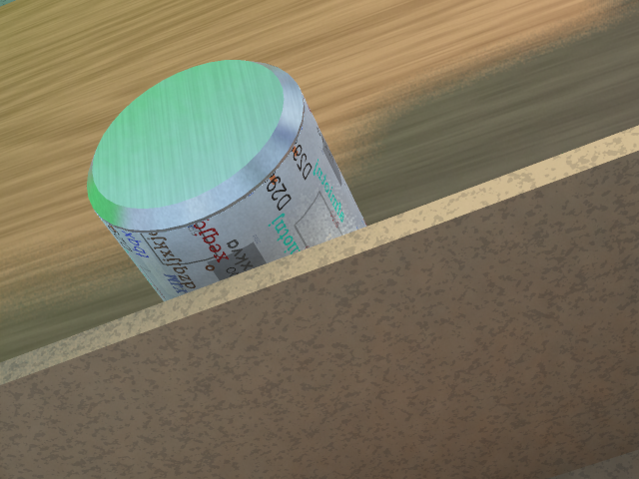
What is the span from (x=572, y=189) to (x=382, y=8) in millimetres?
303

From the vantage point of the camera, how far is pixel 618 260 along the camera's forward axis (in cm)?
23.2

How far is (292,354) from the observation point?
239 millimetres

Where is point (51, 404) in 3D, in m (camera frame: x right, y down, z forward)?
(-0.065, 0.040, 0.240)

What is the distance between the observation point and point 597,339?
252 millimetres

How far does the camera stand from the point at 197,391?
0.801ft

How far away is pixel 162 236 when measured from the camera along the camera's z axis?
10.02 inches

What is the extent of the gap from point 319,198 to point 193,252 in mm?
38

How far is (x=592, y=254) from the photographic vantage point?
23.0cm

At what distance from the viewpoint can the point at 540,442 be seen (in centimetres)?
28.1

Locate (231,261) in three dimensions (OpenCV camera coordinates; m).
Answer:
(-0.023, 0.006, 0.261)

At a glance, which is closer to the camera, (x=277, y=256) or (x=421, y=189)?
(x=277, y=256)

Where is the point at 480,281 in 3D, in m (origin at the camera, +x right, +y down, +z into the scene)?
(0.038, 0.010, 0.231)

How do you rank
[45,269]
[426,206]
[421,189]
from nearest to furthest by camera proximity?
[426,206], [421,189], [45,269]

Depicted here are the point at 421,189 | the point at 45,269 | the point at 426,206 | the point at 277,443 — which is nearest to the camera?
the point at 426,206

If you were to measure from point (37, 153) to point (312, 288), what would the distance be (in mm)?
340

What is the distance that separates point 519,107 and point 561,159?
0.20 metres

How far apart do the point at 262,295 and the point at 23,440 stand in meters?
0.08

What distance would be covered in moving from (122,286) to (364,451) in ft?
0.62

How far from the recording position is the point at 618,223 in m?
0.22

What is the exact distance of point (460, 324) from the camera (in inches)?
9.46

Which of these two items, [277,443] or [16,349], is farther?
[16,349]
